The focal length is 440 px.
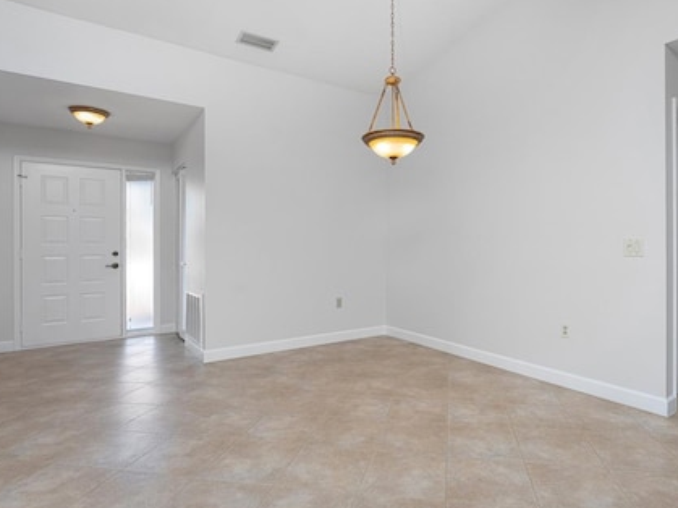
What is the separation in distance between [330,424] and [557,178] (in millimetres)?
2576

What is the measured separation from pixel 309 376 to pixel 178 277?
9.39 ft

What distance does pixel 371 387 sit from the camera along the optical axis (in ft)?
11.9

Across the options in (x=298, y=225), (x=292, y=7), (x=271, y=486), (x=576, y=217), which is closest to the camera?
(x=271, y=486)

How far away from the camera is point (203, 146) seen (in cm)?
455

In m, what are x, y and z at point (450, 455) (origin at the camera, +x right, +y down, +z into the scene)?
(0.63, 1.11, 2.40)

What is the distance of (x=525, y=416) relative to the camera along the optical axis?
113 inches

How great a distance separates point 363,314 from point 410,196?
1.56m

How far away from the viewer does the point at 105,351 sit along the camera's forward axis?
518 cm

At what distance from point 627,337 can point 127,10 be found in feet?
15.4

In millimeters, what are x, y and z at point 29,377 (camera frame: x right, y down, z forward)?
(-2692, 1087, 4276)

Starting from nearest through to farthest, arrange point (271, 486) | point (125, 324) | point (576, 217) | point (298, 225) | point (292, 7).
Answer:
point (271, 486), point (576, 217), point (292, 7), point (298, 225), point (125, 324)

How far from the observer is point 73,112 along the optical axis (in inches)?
176

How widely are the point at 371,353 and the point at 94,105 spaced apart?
145 inches

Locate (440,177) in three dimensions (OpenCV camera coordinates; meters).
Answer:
(1.14, -0.85, 4.68)

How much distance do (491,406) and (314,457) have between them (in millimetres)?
1356

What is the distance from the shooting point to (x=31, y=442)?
9.35 ft

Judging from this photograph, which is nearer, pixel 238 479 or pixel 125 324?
pixel 238 479

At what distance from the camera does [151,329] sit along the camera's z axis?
6284 mm

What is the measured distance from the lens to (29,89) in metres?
4.11

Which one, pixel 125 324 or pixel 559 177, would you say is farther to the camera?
pixel 125 324

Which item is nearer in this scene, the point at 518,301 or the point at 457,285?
the point at 518,301

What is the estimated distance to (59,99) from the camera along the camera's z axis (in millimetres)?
4356
